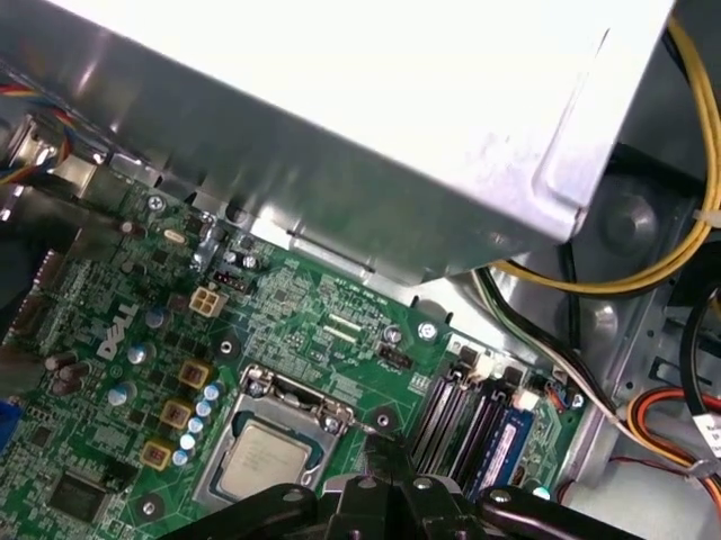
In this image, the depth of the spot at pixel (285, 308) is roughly 19.9 centimetres.
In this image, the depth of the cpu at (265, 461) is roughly 18.8 centimetres.
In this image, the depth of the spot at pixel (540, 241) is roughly 6.2 centimetres.
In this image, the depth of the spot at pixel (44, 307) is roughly 19.4 centimetres.
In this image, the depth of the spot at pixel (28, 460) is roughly 19.0 centimetres.
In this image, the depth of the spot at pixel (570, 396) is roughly 19.2 centimetres.
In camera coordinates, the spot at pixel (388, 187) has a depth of 7.1 centimetres.
